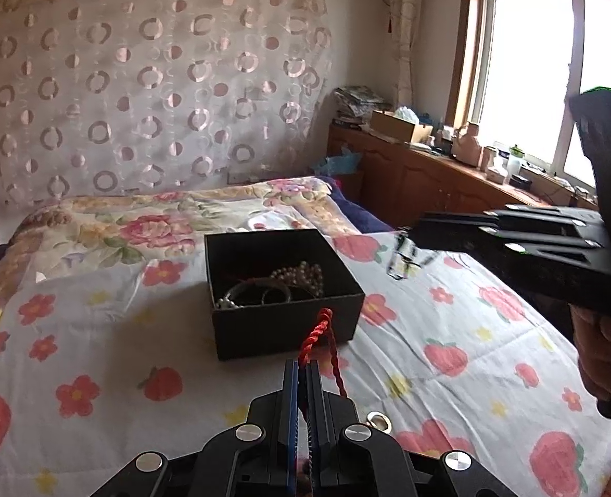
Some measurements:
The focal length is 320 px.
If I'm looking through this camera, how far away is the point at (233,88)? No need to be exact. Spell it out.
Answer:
One hundred eighty-five centimetres.
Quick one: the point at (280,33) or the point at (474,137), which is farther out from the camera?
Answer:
The point at (280,33).
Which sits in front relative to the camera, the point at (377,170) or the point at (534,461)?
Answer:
The point at (534,461).
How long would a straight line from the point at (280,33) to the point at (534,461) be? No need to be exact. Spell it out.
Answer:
Two hundred twenty-nine centimetres.
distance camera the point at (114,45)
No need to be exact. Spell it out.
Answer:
One hundred thirty-six centimetres.
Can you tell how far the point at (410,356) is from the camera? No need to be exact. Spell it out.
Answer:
Twenty-eight centimetres.
